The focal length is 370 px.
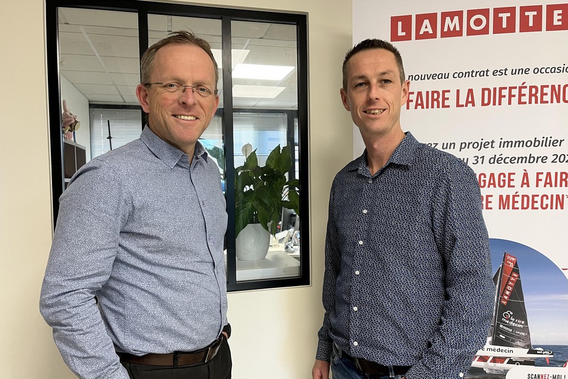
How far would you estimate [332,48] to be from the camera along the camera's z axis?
2.18 metres

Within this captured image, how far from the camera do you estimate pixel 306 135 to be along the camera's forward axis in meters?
2.24

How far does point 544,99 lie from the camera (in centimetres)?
167

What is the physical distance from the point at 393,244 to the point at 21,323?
74.5 inches

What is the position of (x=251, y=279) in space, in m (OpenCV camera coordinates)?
(-0.20, 0.55, 2.25)

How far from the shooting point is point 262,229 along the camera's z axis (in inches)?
91.0

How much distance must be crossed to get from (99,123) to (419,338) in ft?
7.48

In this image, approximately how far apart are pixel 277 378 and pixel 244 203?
107cm

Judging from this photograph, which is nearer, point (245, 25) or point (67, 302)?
point (67, 302)

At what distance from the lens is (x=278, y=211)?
2309 millimetres

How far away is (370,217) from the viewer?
4.38ft

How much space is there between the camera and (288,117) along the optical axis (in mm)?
2281

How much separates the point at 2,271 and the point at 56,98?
0.93 metres

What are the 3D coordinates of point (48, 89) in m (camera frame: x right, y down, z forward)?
(-1.23, -0.52, 1.91)

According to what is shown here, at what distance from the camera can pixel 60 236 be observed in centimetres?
97

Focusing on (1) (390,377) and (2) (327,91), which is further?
(2) (327,91)

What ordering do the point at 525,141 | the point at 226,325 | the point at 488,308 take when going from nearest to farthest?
the point at 488,308 → the point at 226,325 → the point at 525,141

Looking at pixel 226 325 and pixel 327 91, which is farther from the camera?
pixel 327 91

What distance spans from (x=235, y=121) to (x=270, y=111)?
0.76ft

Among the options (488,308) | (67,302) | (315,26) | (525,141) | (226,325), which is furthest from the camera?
(315,26)

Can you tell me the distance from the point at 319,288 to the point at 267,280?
0.32 meters

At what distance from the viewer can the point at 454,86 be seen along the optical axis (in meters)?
1.73

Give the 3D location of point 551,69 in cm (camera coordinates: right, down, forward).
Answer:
(122, -54, 166)
